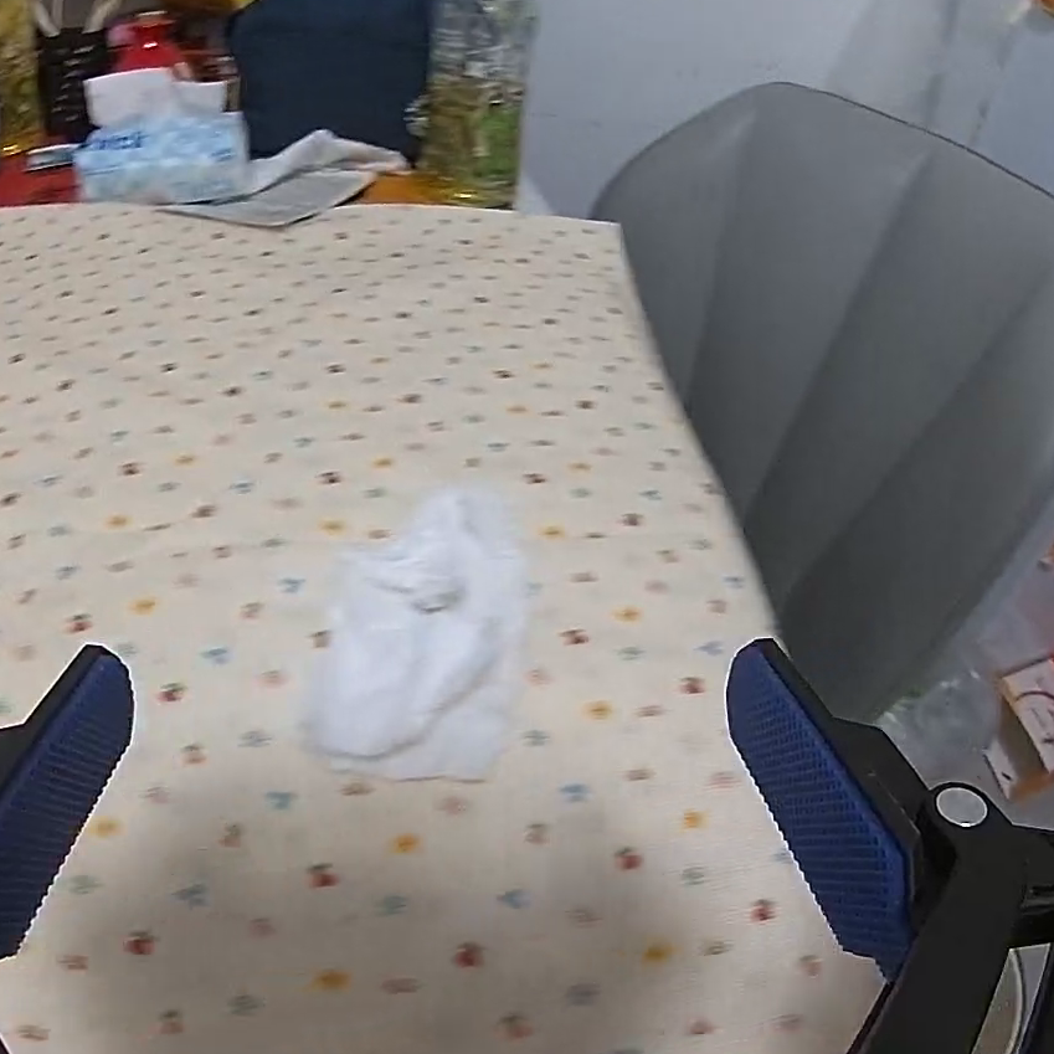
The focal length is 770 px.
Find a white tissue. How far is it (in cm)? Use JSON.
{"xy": [415, 677], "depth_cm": 23.0}
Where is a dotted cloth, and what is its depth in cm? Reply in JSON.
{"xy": [539, 1008], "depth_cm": 15.9}
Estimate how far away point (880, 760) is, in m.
0.07
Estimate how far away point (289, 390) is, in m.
0.38
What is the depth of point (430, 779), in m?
0.22
